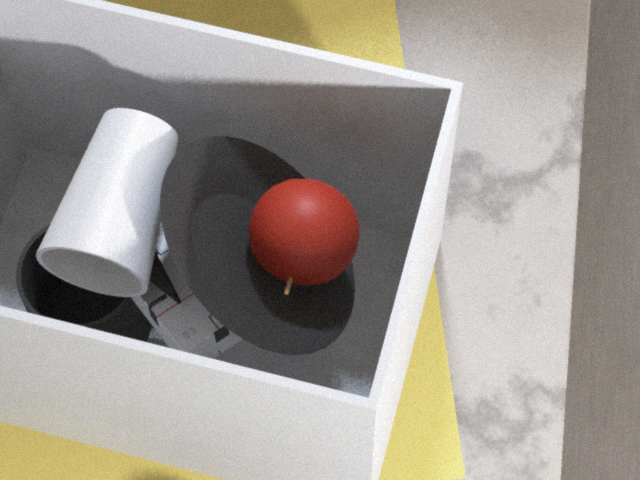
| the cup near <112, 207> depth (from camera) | 0.95 metres |
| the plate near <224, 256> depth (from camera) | 0.98 metres |
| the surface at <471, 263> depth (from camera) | 1.14 metres |
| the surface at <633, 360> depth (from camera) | 2.10 metres |
